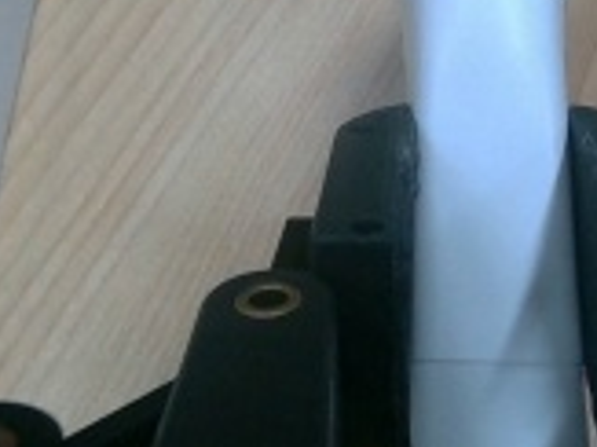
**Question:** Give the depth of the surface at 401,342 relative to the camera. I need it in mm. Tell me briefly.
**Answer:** Approximately 81 mm.

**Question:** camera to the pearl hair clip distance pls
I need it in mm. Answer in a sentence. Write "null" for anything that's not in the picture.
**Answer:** null

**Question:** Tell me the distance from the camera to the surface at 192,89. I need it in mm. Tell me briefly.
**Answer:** 158 mm from the camera.

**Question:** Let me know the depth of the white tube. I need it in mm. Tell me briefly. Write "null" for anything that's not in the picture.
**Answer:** About 88 mm.

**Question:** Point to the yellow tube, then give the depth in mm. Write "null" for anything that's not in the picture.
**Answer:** null

